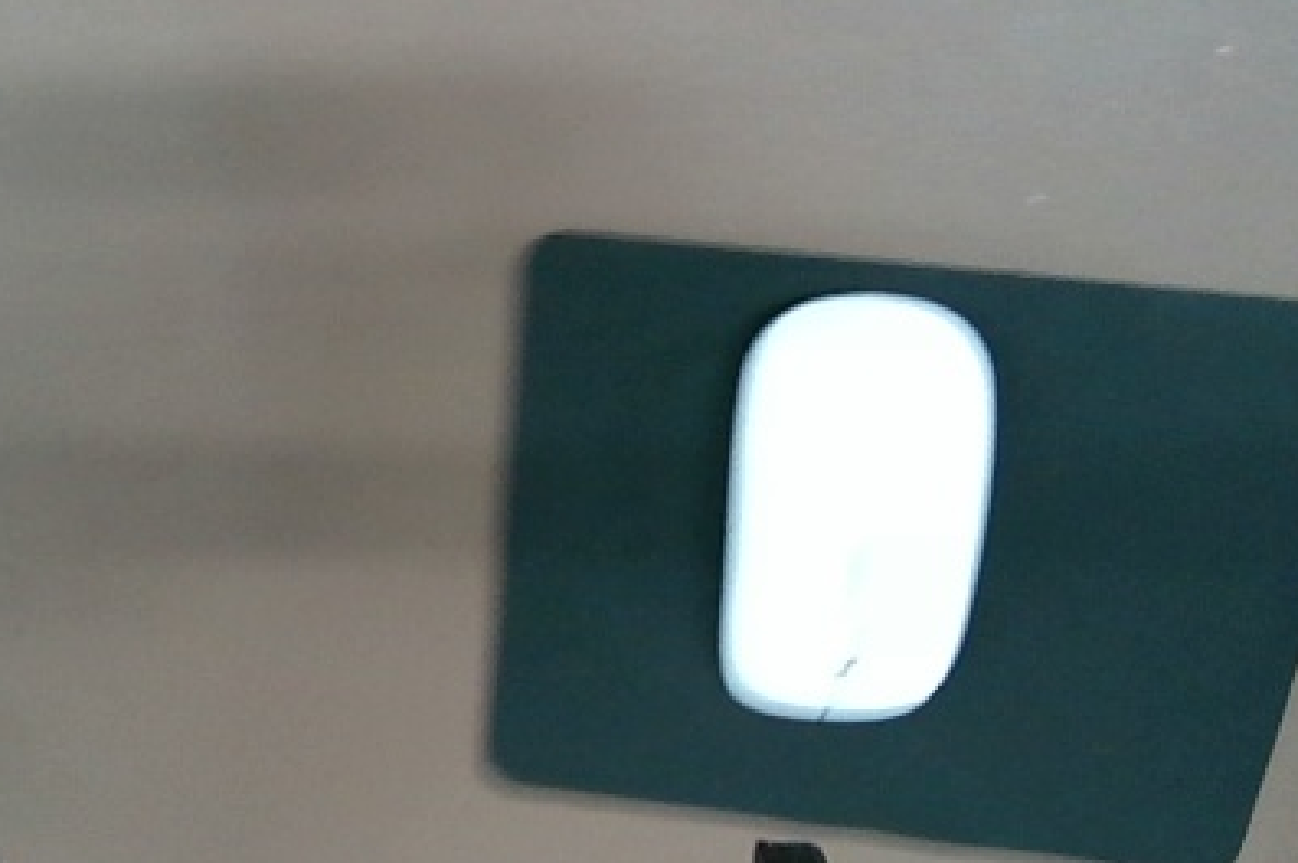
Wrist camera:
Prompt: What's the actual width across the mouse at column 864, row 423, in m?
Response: 0.06 metres.

